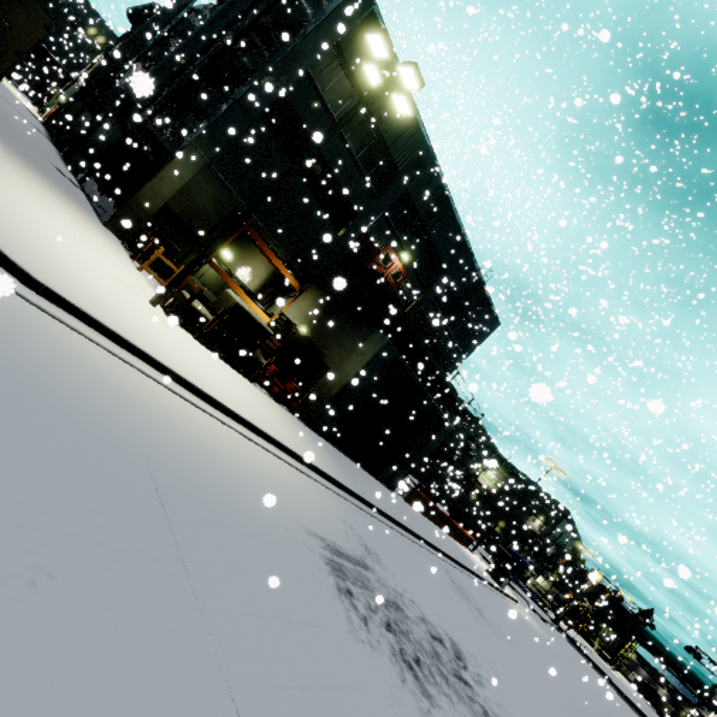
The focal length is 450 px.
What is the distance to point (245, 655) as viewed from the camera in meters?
4.23

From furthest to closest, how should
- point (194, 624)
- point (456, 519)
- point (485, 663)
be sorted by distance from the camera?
1. point (456, 519)
2. point (485, 663)
3. point (194, 624)

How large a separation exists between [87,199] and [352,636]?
22240mm

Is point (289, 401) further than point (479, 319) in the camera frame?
No

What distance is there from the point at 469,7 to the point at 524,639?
81.4 feet

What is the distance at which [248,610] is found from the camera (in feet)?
16.0

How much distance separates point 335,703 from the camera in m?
4.75

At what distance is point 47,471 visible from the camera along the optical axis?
13.5ft

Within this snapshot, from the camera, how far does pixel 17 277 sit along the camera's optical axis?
7008 mm

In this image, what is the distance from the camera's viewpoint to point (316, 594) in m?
6.63

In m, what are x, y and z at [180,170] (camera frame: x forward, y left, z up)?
(18.80, 7.31, 7.69)

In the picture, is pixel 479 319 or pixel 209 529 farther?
pixel 479 319

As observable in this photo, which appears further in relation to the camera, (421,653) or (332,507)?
(332,507)

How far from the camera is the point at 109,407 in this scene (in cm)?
616

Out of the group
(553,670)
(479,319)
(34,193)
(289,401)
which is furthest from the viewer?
(479,319)

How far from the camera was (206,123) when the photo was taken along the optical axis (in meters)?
18.9

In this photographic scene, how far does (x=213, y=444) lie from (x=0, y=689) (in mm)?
6018

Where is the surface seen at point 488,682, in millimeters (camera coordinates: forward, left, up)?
(10277, -2979, -7452)

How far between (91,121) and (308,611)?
37.0m

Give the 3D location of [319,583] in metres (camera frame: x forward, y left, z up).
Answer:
(7.07, 0.61, -3.54)

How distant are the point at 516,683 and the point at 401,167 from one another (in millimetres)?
23170

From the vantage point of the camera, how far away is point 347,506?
13590 millimetres

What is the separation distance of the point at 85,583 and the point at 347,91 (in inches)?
902
